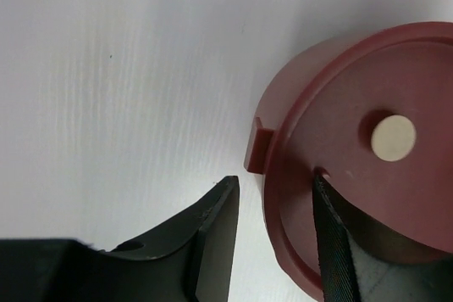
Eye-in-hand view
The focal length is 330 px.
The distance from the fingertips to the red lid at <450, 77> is 3.7 inches.
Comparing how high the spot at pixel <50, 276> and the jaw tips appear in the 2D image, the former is lower.
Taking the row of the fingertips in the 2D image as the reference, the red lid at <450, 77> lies above it.
